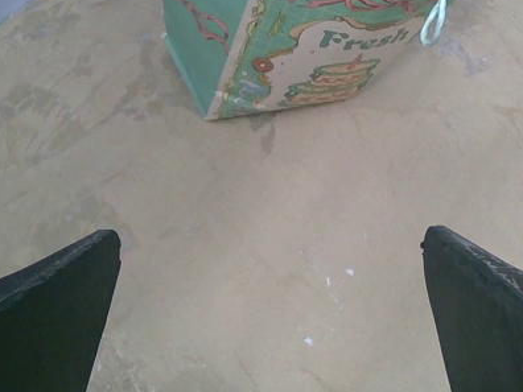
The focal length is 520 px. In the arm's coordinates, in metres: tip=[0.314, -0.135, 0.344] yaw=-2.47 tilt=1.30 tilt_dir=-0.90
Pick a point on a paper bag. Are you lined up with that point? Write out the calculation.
Paper bag: at (305, 32)
Spot straight below the gripper: (285, 356)
Gap right in the image ≈ 0.017 m
Gap up in the image ≈ 0.219 m
Image right, in the arm's axes = (cos(yaw), sin(yaw)) = (cos(-2.47), sin(-2.47)) = (-0.783, -0.622)
Image up, in the arm's axes = (-sin(yaw), cos(yaw)) = (0.622, -0.783)
Move = gap right × image right + gap up × image up = 0.017 × (-0.783, -0.622) + 0.219 × (0.622, -0.783) = (0.123, -0.182) m
New position = tip + move = (0.314, -0.135) + (0.123, -0.182) = (0.437, -0.317) m
Distance to move = √(0.123² + (-0.182)²) = 0.220 m
Lined up (within 0.02 m)? 0.220 ≥ 0.02, so no
